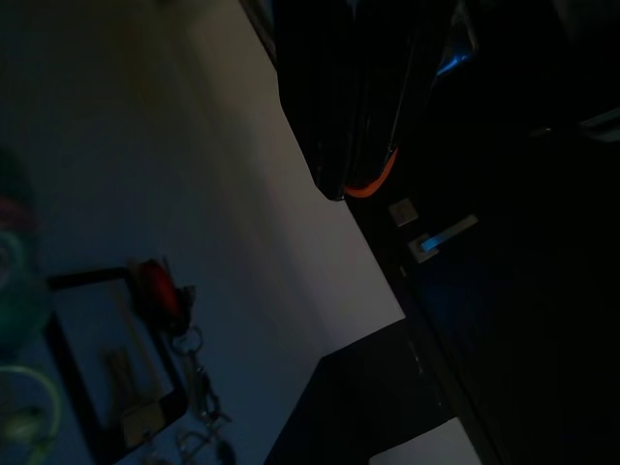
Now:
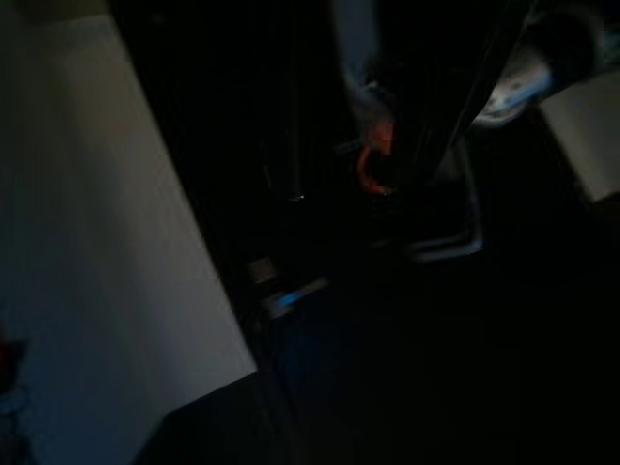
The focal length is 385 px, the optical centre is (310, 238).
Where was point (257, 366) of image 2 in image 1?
[404, 313]
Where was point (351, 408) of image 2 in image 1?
[516, 356]
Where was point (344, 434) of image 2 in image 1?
[510, 384]
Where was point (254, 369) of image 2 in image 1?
[402, 316]
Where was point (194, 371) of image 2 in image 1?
[343, 318]
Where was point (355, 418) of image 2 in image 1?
[522, 367]
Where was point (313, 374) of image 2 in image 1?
[469, 320]
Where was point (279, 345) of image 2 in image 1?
[428, 290]
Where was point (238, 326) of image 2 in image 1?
[383, 273]
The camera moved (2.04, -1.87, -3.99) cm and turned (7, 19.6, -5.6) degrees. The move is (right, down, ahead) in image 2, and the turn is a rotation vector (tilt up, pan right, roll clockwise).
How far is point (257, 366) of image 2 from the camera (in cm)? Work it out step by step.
Same point in image 1: (404, 313)
Lens distortion: small
Without the rotation = (404, 313) rotated by (-7, -19.6, 5.6) degrees = (261, 364)
Shift in x = 261 − 257 = 4 px, too small to triangulate
Depth by eye ≈ 89.1 cm
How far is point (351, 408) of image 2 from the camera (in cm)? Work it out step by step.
Same point in image 1: (516, 356)
Lens distortion: small
Without the rotation = (516, 356) rotated by (-7, -19.6, 5.6) degrees = (360, 406)
Shift in x = 360 − 351 = 9 px, too small to triangulate
Depth by eye ≈ 91.6 cm
